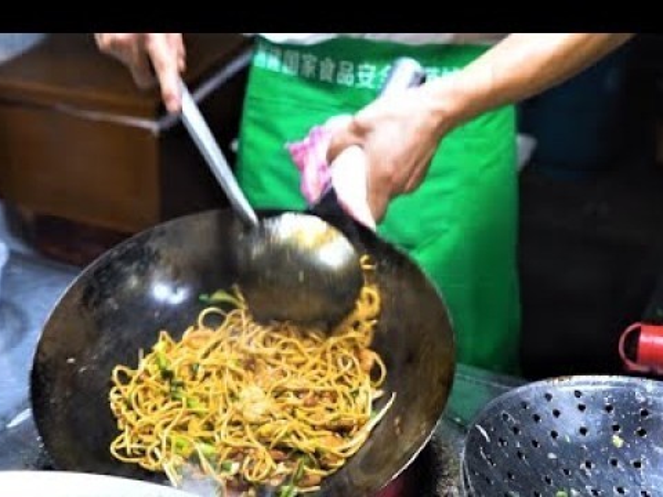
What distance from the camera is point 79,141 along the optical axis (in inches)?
69.5

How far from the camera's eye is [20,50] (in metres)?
1.81

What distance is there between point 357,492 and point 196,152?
44.6 inches

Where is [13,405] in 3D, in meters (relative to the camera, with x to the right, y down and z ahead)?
(-0.37, 0.18, 1.12)

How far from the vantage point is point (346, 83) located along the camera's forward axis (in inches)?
56.5

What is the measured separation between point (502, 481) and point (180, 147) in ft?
3.78

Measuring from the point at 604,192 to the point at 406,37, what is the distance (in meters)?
1.71

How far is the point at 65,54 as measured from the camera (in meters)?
1.85

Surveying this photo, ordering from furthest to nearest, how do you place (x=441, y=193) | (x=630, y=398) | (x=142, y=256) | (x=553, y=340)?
(x=553, y=340) → (x=441, y=193) → (x=142, y=256) → (x=630, y=398)

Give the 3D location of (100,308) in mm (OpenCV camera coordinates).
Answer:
(-243, 63, 1035)

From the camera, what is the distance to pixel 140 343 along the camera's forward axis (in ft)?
3.49

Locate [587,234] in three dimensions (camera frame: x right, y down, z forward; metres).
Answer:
(0.71, -0.04, 2.80)

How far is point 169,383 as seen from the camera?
1.03 metres

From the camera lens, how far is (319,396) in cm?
102

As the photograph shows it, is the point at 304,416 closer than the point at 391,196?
Yes

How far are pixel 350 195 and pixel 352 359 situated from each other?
17 cm

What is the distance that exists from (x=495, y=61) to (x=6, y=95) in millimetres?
984

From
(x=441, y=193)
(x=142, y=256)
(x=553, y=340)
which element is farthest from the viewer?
(x=553, y=340)

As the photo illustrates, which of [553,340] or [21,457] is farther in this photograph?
[553,340]

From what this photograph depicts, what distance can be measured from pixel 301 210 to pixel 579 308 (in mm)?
1691

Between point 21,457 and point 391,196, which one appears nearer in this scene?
point 21,457

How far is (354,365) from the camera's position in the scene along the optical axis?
3.41 ft

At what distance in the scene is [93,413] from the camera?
3.22 ft
